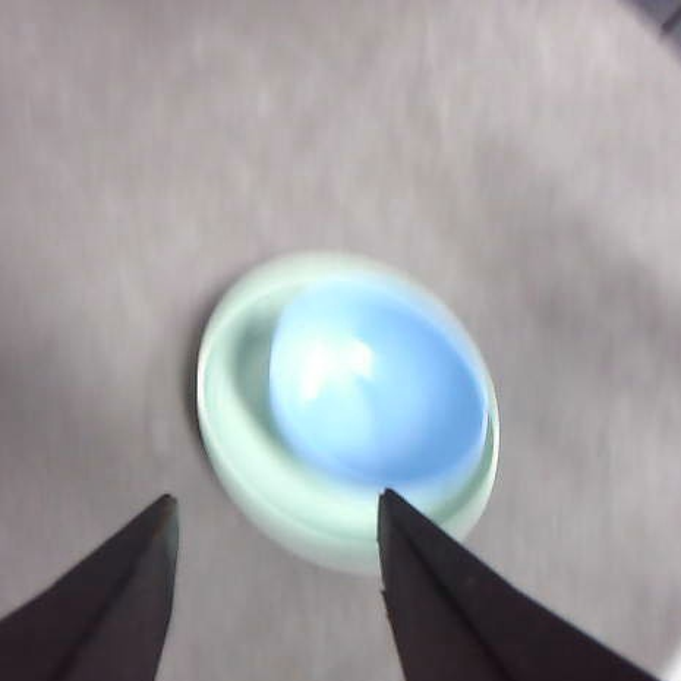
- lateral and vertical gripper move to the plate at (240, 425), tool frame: Left 25mm, down 110mm.
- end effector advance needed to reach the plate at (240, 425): 253mm.
